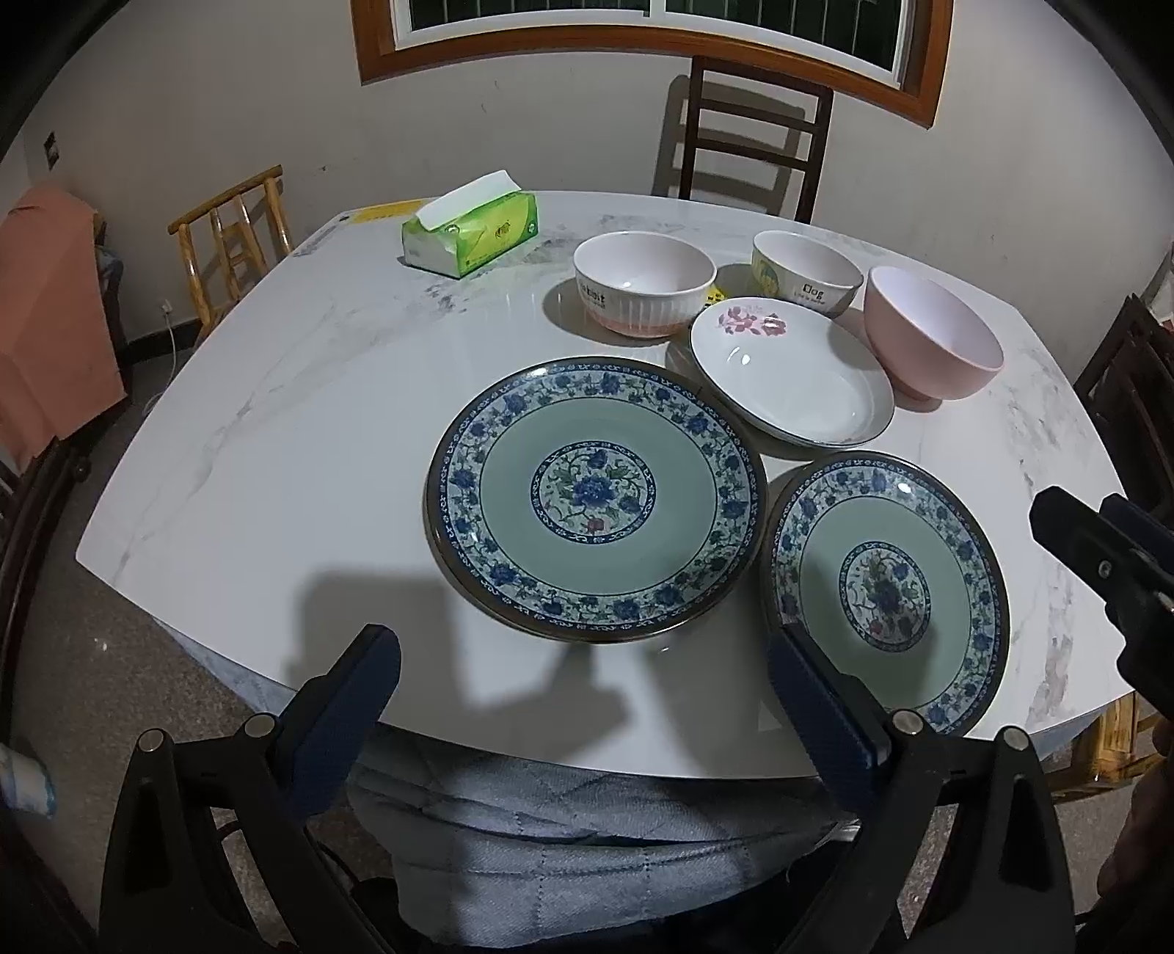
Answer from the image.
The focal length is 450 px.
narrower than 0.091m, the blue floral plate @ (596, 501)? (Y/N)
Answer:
N.
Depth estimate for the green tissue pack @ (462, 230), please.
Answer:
Around 0.391m.
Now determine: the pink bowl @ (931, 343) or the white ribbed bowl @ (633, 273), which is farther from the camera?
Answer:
The white ribbed bowl.
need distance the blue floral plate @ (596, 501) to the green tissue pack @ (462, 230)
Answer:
Around 0.332m.
